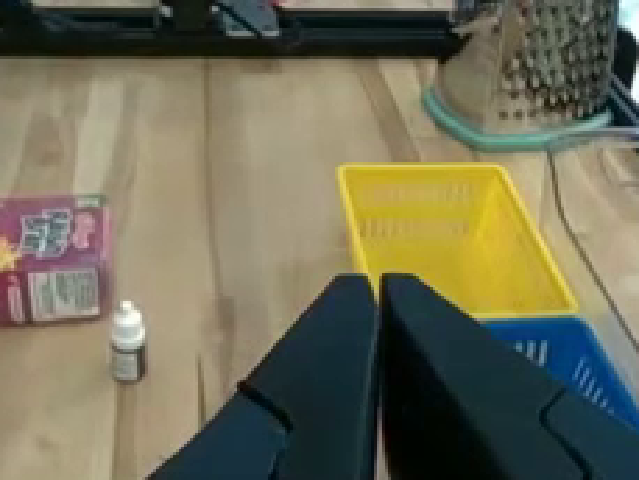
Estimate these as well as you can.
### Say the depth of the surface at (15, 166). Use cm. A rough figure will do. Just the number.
67

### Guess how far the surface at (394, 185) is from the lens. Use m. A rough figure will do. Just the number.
0.59

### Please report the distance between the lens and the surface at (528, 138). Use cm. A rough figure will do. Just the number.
74

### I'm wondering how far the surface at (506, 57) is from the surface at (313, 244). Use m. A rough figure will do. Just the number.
0.23

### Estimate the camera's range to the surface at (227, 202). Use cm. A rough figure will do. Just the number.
65

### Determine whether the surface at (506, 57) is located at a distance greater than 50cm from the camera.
yes

